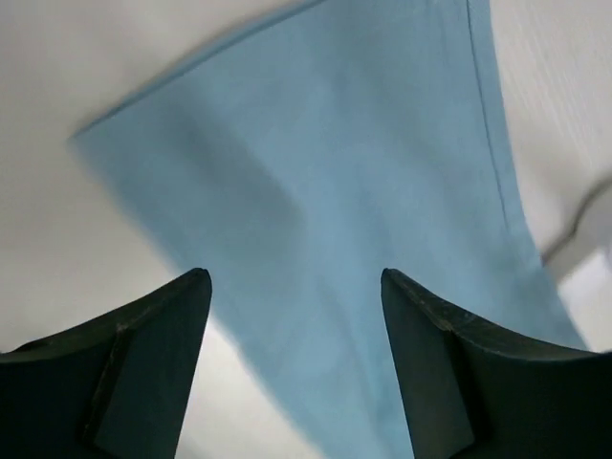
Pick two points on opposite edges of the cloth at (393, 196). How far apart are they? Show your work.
Actual size ≈ 20.6 cm
Edges: (214, 313), (505, 124)
Size in the image = √((505 - 214)² + (313 - 124)²) = 347 px
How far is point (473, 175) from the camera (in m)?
0.23
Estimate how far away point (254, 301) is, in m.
0.23
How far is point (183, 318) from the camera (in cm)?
12.0
